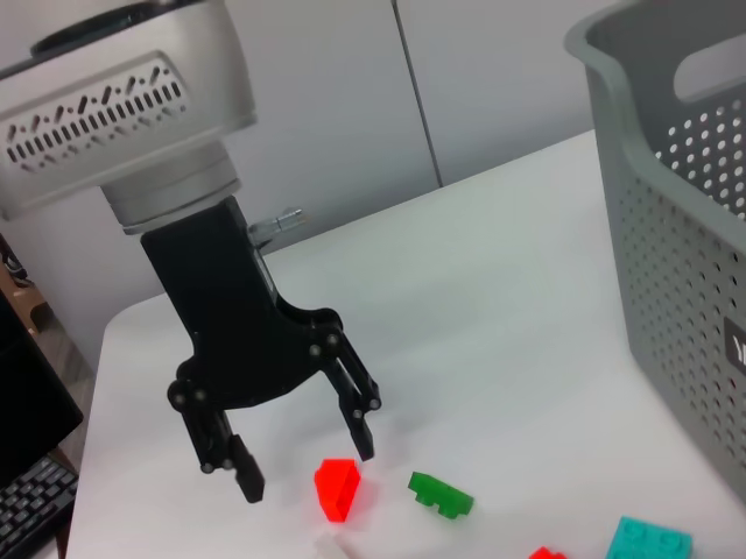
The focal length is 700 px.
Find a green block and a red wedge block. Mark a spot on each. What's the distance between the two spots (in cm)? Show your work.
Green block: at (442, 493), depth ≈ 37.4 cm
Red wedge block: at (336, 487), depth ≈ 38.9 cm
Offset in the image plane ≈ 5.7 cm
Depth offset = 38.9 − 37.4 = 1.5 cm
Straight-line distance = √(offset in the image plane² + depth offset²) = √(5.7² + 1.5²) = 5.9 cm
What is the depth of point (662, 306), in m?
0.331
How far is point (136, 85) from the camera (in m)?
0.248
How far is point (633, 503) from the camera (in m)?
0.348
